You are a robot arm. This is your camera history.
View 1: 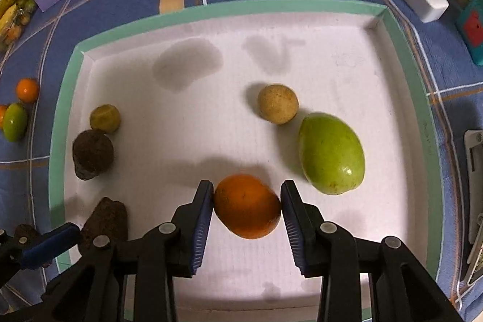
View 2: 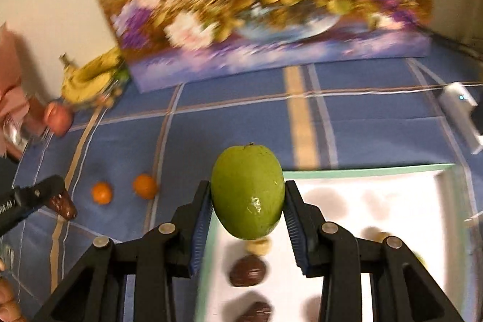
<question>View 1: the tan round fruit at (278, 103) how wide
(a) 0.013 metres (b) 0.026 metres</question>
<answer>b</answer>
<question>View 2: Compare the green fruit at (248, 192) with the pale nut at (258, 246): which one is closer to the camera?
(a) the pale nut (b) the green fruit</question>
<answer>b</answer>
